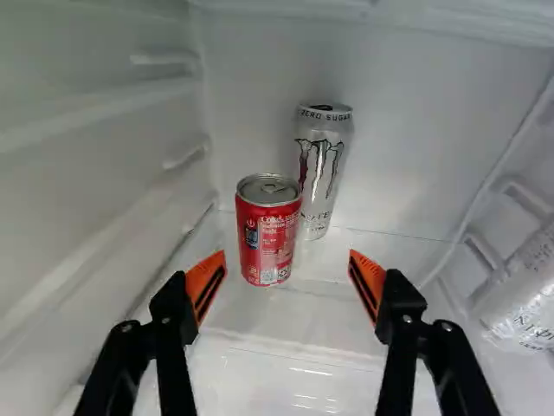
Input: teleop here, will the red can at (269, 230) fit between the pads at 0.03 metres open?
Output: no
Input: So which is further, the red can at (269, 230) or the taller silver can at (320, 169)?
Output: the taller silver can
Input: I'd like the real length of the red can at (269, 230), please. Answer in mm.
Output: ~110 millimetres
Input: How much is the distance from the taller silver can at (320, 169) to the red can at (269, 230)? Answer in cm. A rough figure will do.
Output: ~8 centimetres
